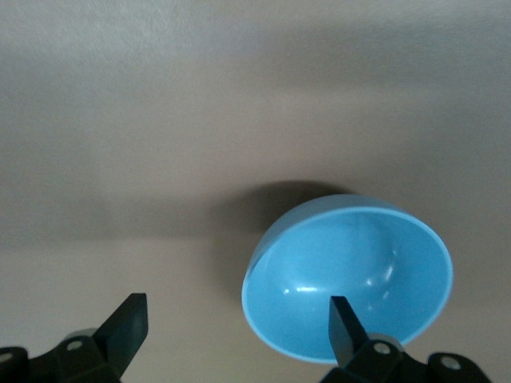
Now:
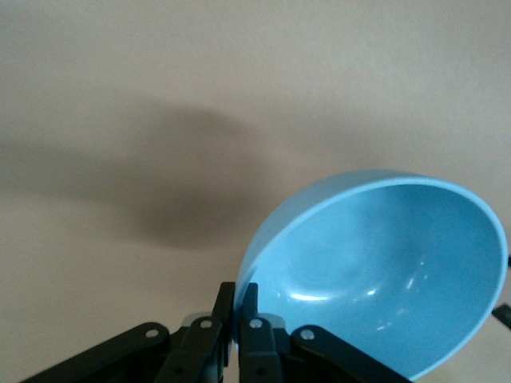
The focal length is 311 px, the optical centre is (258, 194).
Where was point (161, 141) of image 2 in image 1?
[492, 197]
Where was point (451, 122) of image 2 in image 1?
out of view
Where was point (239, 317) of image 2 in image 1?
on the gripper
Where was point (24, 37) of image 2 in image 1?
[366, 137]
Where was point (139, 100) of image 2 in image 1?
[473, 162]
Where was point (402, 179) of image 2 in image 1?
moved
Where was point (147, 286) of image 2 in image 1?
[457, 338]
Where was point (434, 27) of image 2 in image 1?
out of view
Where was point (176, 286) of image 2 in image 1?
[489, 335]
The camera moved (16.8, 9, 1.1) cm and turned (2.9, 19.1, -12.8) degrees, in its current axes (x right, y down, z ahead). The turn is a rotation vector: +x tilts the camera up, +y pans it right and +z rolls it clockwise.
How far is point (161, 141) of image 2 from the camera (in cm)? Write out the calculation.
In image 1: (492, 197)
Lens distortion: small
With the camera's turn undone = (492, 197) rotated by (-2.9, -19.1, 12.8) degrees = (353, 244)
Shift in x = 353 - 161 = 192 px
Pixels from centre = 353 - 258 = 95 px
Depth = (focal length · move right - pixels from centre · move ahead) / shift = (311 · 16.8 - 95 · 1.1) / 192 = (5224.8 - 104.5) / 192 = 5120.3 / 192 = 26.7 cm
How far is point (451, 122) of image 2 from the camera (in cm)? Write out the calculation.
In image 1: out of view, so can't triangulate
Depth ≈ 31.4 cm
